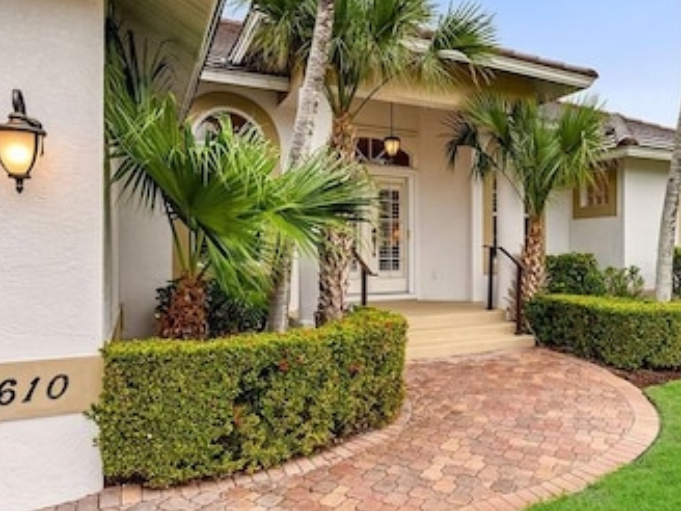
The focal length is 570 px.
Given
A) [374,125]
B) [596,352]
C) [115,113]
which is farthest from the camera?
[374,125]

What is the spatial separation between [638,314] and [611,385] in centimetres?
144

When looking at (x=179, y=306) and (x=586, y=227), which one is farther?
(x=586, y=227)

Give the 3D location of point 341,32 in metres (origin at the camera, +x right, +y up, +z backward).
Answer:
(0.07, 2.64, -6.95)

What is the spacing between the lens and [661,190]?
1141 cm

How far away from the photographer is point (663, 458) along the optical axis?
4.60 metres

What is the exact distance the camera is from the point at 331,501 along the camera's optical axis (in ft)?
13.9

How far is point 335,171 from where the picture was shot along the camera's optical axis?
5.56m

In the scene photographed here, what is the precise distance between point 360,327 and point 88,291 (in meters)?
2.40

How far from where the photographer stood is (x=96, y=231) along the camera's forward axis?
4.73 metres

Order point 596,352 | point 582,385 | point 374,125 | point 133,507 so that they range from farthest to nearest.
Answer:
point 374,125
point 596,352
point 582,385
point 133,507

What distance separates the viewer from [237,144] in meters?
4.84

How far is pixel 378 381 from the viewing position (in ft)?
19.2

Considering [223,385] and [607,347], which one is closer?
[223,385]

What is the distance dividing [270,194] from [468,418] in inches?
124

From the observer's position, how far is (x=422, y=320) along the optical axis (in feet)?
30.5

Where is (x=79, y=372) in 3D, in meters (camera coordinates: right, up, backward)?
(-1.87, -0.88, -4.63)

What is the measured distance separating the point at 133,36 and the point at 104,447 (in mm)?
4547

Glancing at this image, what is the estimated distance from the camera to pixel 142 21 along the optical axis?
6.59m

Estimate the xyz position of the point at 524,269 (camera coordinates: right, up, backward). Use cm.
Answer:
(327, -24, -968)

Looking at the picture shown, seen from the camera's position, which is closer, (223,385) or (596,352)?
(223,385)

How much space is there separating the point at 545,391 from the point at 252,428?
3755 mm

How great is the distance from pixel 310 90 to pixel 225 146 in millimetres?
1654
